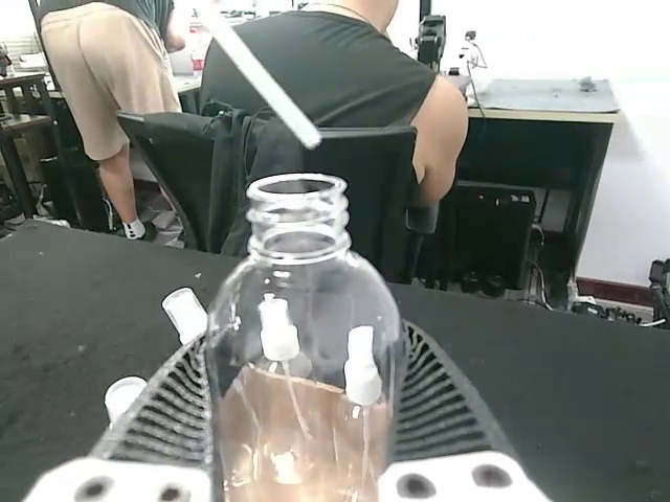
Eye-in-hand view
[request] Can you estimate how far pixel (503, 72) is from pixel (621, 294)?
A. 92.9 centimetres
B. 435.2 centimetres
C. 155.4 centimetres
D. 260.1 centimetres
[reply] A.
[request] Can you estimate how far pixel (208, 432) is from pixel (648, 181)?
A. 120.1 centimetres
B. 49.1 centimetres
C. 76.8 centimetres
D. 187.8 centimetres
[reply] D.
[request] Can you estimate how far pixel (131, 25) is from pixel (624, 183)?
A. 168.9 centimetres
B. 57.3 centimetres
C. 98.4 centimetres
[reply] A.
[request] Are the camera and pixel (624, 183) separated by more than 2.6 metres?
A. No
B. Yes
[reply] A.
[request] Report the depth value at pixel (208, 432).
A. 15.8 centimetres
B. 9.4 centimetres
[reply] B.
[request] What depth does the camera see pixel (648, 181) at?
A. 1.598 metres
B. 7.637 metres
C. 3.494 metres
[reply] A.
